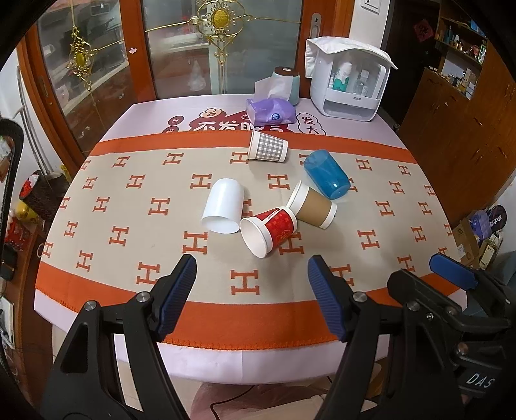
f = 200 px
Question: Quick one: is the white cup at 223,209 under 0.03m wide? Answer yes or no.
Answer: no

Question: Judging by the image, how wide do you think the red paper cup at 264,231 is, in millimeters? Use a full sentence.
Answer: The span of the red paper cup at 264,231 from edge to edge is 60mm.

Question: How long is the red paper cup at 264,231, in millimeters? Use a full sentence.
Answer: The span of the red paper cup at 264,231 along its longest direction is 100mm.

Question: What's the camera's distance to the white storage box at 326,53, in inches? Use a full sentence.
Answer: The distance from the camera to the white storage box at 326,53 is 17.7in.

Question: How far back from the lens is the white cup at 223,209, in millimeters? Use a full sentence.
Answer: From where the picture was taken, the white cup at 223,209 is about 335mm away.

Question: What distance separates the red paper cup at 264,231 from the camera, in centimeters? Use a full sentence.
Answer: The red paper cup at 264,231 appears at a camera distance of 30.2cm.

